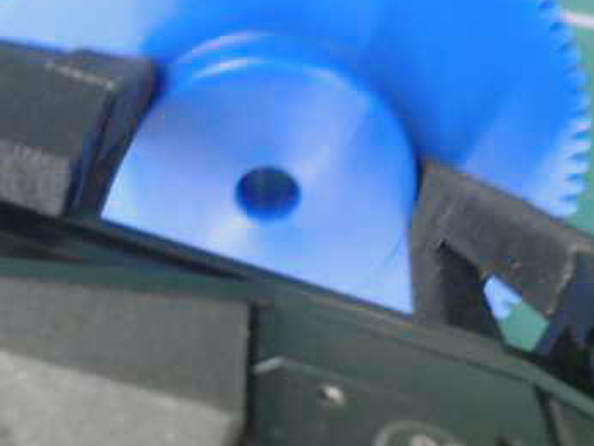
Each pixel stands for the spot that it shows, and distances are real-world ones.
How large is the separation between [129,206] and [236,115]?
0.075 ft

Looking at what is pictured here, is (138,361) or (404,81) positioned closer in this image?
(138,361)

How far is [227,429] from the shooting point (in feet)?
0.29

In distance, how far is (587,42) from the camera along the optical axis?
26.3 cm

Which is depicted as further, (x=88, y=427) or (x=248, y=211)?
(x=248, y=211)

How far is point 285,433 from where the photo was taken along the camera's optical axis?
0.282 ft

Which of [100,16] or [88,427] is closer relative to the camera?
[88,427]

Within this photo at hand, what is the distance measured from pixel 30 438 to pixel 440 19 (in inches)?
4.30

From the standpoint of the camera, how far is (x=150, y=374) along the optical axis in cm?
9.1

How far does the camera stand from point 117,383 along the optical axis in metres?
0.09

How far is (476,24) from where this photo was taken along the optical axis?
0.18 m

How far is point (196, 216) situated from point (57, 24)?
3.7cm

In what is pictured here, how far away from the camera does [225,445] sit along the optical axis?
0.09m

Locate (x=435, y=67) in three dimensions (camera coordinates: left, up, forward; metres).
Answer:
(-0.022, 0.025, 0.179)

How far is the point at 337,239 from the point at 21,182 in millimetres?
71

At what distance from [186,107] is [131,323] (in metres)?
0.08

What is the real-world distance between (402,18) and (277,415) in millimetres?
102

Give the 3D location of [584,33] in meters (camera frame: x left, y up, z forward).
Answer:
(-0.068, 0.045, 0.262)

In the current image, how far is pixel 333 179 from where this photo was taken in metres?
0.18

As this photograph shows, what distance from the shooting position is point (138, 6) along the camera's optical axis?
17.4 centimetres

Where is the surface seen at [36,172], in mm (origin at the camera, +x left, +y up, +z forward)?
(28, 5, 121)
